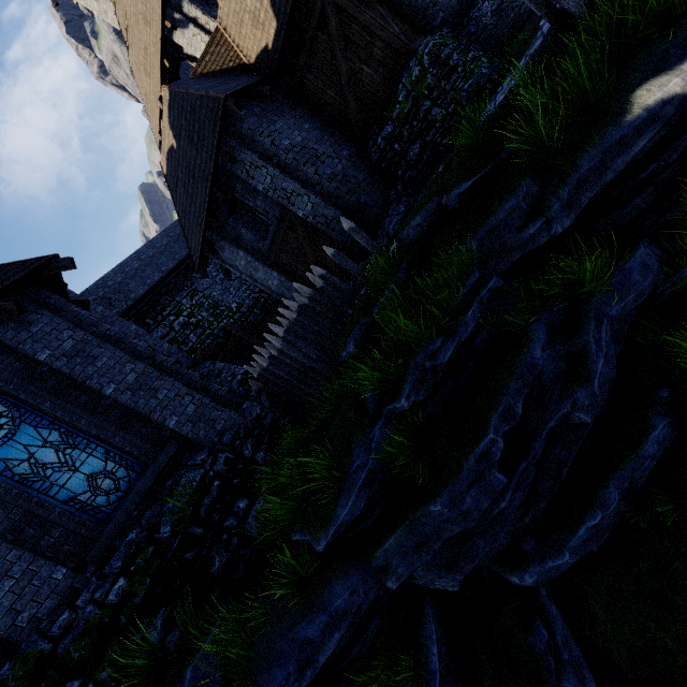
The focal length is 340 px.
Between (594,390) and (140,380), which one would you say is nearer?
(594,390)

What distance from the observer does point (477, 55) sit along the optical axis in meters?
9.45

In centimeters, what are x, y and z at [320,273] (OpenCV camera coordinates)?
(-59, -180, 878)

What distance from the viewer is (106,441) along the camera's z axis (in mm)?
7535

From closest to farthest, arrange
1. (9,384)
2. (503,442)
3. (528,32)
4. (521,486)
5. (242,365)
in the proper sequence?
(503,442) < (521,486) < (9,384) < (528,32) < (242,365)

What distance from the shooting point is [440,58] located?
9234 mm

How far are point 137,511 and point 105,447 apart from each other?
1.68 m

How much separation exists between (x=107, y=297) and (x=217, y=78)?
1500 cm

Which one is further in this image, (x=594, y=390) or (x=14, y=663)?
(x=14, y=663)

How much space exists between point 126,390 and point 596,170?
31.6ft

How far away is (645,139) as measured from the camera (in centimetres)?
468

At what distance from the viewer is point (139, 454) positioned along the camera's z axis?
7363 millimetres

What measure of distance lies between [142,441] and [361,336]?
5.23m

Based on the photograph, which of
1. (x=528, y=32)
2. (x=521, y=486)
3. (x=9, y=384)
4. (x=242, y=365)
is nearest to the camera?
(x=521, y=486)

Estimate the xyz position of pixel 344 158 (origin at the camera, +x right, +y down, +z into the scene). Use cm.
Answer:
(2, -612, 1136)

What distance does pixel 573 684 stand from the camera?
186 inches

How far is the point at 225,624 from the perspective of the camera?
570cm

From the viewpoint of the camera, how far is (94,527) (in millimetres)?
6473

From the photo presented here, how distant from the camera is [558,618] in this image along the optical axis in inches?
211

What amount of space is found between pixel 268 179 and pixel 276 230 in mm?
1768

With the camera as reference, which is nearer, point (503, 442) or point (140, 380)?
point (503, 442)

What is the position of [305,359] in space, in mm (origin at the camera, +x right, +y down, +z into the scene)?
(-949, 388, 8555)

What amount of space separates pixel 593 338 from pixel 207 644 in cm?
734
